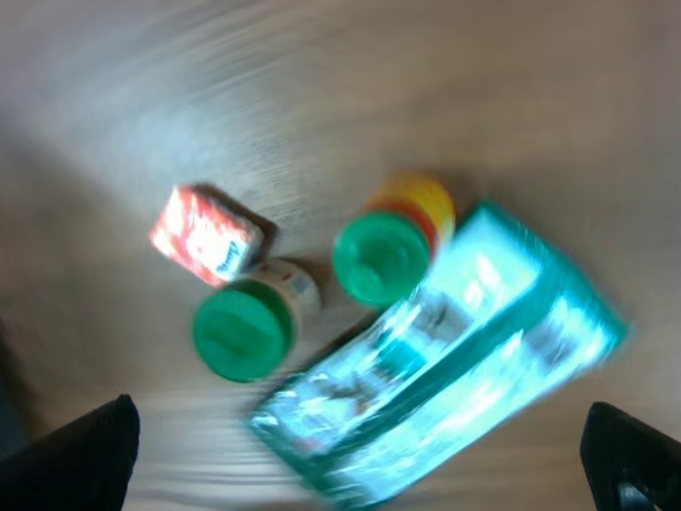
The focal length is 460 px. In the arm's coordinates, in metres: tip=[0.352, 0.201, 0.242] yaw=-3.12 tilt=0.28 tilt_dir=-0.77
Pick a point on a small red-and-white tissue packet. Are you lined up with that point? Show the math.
Small red-and-white tissue packet: at (202, 234)
Spot straight below the gripper: (415, 264)
Offset right in the image: about -0.169 m
Offset up in the image: about -0.011 m (measured in the arm's xy plane; from this camera angle, the point appears above the landing spot)
Image right, in the arm's axes = (cos(yaw), sin(yaw)) = (cos(-3.12), sin(-3.12)) = (-1.000, -0.022)
Image up, in the arm's axes = (-sin(yaw), cos(yaw)) = (0.022, -1.000)
Move = offset right * image right + offset up * image up = -0.169 * (-1.000, -0.022) + (-0.011) * (0.022, -1.000) = (0.169, 0.015) m
Target = tip + move = (0.352, 0.201) + (0.169, 0.015) = (0.521, 0.216) m
Length of the move = sqrt(0.169^2 + 0.015^2) = 0.170 m
Lined up (within 0.02 m)? 0.170 >= 0.02, so no
